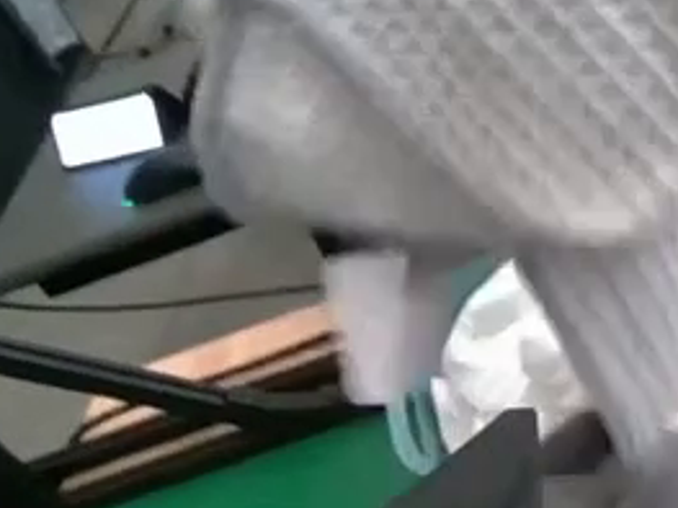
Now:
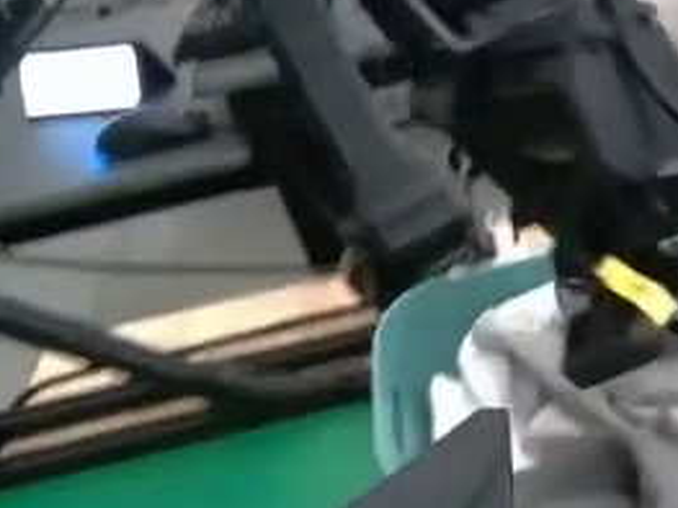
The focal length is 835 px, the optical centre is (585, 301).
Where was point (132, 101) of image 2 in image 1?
[156, 144]
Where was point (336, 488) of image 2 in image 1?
[366, 493]
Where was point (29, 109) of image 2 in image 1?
[66, 160]
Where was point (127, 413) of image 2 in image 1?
[168, 443]
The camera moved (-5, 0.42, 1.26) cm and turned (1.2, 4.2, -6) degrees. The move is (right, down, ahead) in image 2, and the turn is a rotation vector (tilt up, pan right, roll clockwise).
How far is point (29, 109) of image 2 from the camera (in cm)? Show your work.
Match in image 1: (66, 160)
Lens distortion: too large to triangulate
Depth by eye ≈ 98.2 cm
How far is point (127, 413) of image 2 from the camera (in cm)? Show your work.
Match in image 1: (168, 443)
Lens distortion: small
With the camera's turn undone = (168, 443) rotated by (-1.2, -4.2, 6) degrees = (73, 418)
Parallax in x = 73 − 127 = -54 px
Pixels from centre = 73 − 585 = -512 px
Depth = (focal length × move right − pixels from centre × move ahead) / parallax = (835 × (-5) − (-512) × 1.26) / (-54) = (-4175 − (-645.12)) / (-54) = -3529.88 / (-54) = 65.4 cm
